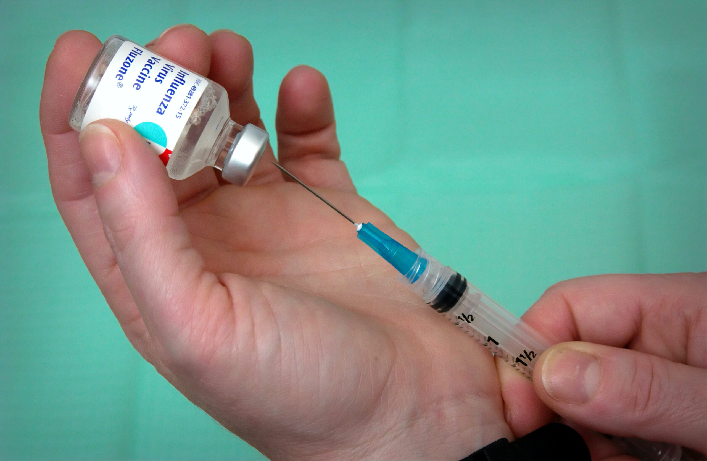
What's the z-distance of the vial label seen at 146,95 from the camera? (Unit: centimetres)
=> about 14.7 centimetres
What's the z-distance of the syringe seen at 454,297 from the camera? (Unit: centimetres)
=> about 17.1 centimetres
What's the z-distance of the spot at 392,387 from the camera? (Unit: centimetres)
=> about 16.6 centimetres
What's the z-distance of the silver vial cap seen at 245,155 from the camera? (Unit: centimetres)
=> about 15.8 centimetres
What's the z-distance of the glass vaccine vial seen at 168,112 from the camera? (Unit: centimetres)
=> about 14.7 centimetres
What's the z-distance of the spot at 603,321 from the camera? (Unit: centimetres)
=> about 18.7 centimetres
